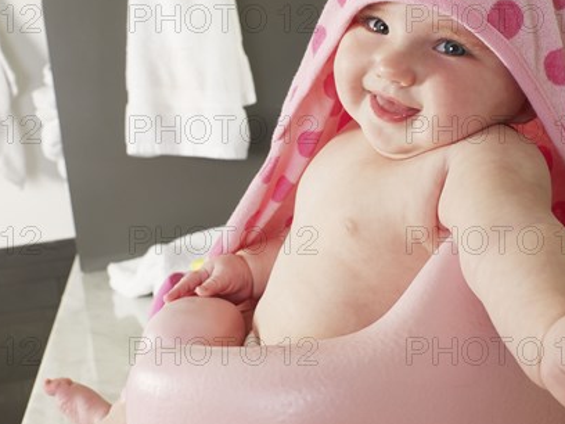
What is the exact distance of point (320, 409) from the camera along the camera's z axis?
2.90 ft

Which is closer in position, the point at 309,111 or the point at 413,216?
the point at 413,216

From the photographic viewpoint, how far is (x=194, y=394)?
36.5 inches

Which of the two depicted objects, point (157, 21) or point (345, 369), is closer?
point (345, 369)

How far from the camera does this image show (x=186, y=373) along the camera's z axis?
0.93 m

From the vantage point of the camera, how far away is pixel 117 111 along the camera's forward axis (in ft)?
7.58

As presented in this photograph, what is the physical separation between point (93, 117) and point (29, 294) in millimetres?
560

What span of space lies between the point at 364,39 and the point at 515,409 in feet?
1.17

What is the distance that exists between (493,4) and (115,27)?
4.70 feet

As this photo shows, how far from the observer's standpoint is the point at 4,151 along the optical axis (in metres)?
3.13

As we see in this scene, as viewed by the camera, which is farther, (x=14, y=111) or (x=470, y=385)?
(x=14, y=111)

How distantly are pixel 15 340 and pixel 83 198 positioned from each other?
1.09 ft

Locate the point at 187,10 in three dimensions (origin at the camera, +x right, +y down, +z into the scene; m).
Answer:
(-0.19, -0.40, 2.18)

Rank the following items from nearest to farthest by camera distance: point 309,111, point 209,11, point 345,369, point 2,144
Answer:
point 345,369 < point 309,111 < point 209,11 < point 2,144

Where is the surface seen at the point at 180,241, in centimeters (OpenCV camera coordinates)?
(-20, 6, 216)

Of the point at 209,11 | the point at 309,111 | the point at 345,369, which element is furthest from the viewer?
the point at 209,11

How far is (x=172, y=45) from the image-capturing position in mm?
2195

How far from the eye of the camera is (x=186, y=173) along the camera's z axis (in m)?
2.36

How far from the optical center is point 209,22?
216cm

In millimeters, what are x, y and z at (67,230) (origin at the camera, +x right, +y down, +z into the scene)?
(-641, 56, 3244)

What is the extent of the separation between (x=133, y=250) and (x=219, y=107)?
1.35 ft

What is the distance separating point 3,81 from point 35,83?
0.12 metres

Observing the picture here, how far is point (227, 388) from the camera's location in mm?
911
